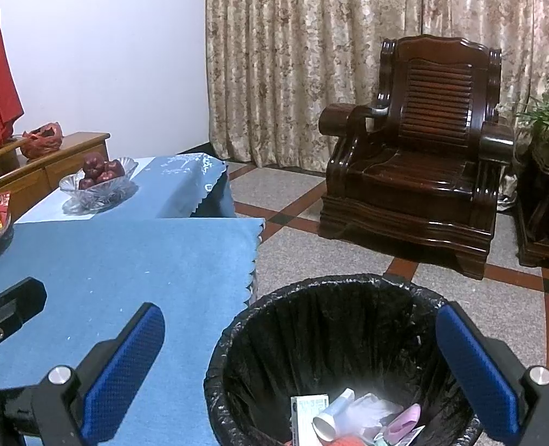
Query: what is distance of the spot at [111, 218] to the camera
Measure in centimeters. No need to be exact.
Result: 79cm
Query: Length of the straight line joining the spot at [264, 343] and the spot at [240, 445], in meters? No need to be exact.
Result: 0.19m
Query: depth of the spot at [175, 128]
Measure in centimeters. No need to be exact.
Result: 250cm
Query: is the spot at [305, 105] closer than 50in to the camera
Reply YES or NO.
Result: NO
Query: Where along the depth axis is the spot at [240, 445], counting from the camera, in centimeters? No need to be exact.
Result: 27cm
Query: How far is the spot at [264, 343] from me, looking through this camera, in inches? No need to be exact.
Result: 18in
